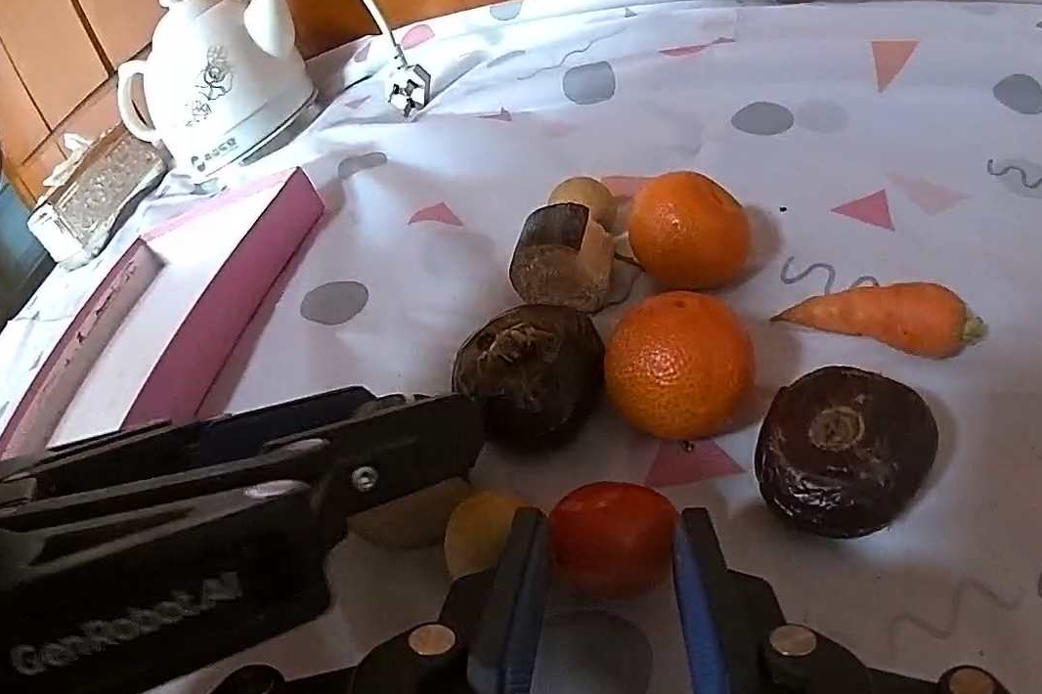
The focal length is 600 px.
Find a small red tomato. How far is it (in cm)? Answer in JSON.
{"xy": [609, 527], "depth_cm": 11.5}
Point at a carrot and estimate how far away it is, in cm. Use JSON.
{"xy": [924, 320], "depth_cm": 14.8}
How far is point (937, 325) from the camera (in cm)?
14.6
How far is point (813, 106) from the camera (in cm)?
25.8
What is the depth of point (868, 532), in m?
0.12
